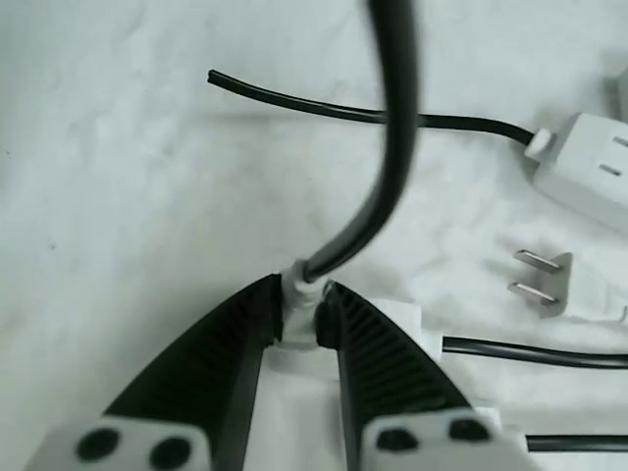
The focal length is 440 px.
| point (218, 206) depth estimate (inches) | 7.1 |
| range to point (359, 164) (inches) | 7.1 |
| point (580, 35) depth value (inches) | 7.3 |
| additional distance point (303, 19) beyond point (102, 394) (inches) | 1.4 |
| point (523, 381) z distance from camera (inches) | 6.1 |
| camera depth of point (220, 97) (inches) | 7.6 |
